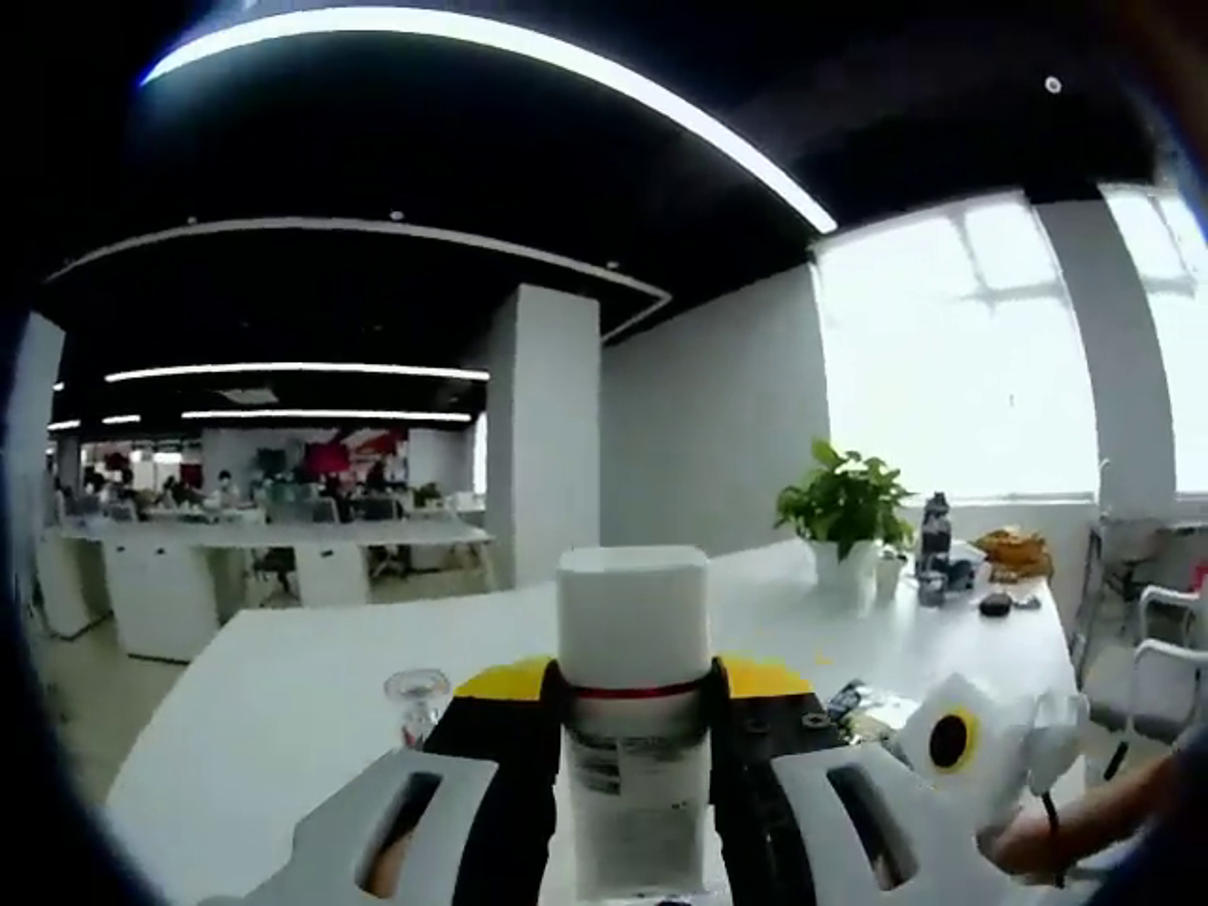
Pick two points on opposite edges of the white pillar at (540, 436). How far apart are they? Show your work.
Real size ≈ 90.0 cm
Opposite edges: (491, 436), (599, 436)
Apparent size = 599 - 491 = 108 px
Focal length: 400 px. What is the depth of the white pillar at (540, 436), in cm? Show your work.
Distance = focal length · real size / apparent size = 400 · 90.0 / 108 = 333.3 cm
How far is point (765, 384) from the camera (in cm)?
266.4
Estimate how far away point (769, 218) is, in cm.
221.2
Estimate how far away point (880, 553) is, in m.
0.82
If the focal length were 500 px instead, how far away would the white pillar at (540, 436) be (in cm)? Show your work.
Distance = focal length · real size / apparent size = 500 · 90.0 / 108 = 416.7 cm
